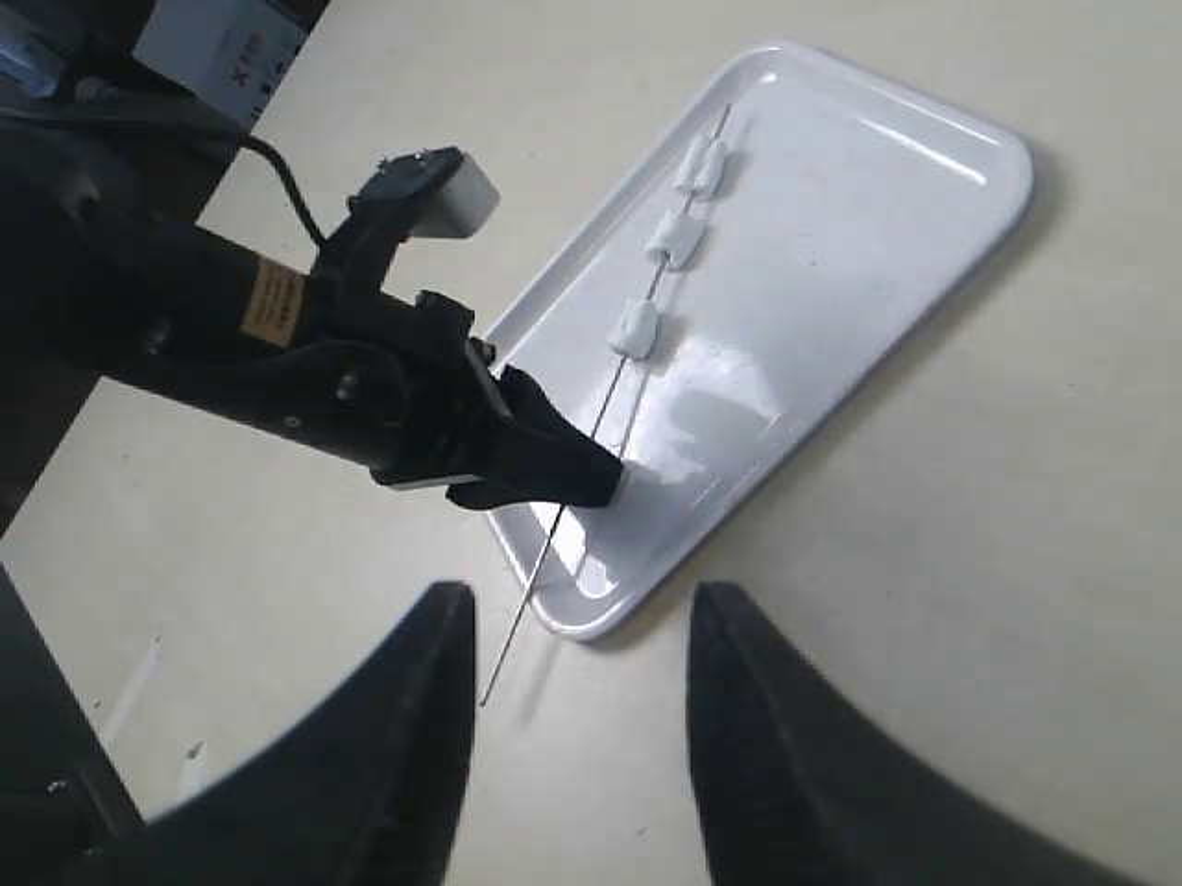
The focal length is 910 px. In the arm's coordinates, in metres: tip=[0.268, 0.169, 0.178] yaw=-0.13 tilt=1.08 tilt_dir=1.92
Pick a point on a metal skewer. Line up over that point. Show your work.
Metal skewer: at (547, 543)
Where the gripper would land: (1037, 809)
Offset right in the image ≈ -0.175 m
Offset up in the image ≈ 0.117 m
Image right, in the arm's axes = (cos(yaw), sin(yaw)) = (cos(-0.13), sin(-0.13)) = (0.992, -0.130)
Image up, in the arm's axes = (-sin(yaw), cos(yaw)) = (0.130, 0.992)
Move = offset right × image right + offset up × image up = -0.175 × (0.992, -0.130) + 0.117 × (0.130, 0.992) = (-0.158, 0.139) m
Target = tip + move = (0.268, 0.169) + (-0.158, 0.139) = (0.110, 0.308) m
Length of the move = √((-0.158)² + 0.139²) = 0.210 m
Already lined up (within 0.02 m)? 0.210 ≥ 0.02, so no
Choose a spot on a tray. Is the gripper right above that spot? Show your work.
Tray: at (863, 194)
Where the gripper would land: (1037, 809)
Offset right in the image ≈ -0.014 m
Offset up in the image ≈ 0.232 m
Image right, in the arm's axes = (cos(yaw), sin(yaw)) = (cos(-0.13), sin(-0.13)) = (0.992, -0.130)
Image up, in the arm's axes = (-sin(yaw), cos(yaw)) = (0.130, 0.992)
Move = offset right × image right + offset up × image up = -0.014 × (0.992, -0.130) + 0.232 × (0.130, 0.992) = (0.016, 0.232) m
Target = tip + move = (0.268, 0.169) + (0.016, 0.232) = (0.284, 0.401) m
Length of the move = √(0.016² + 0.232²) = 0.233 m
Lined up (within 0.02 m)? 0.233 ≥ 0.02, so no
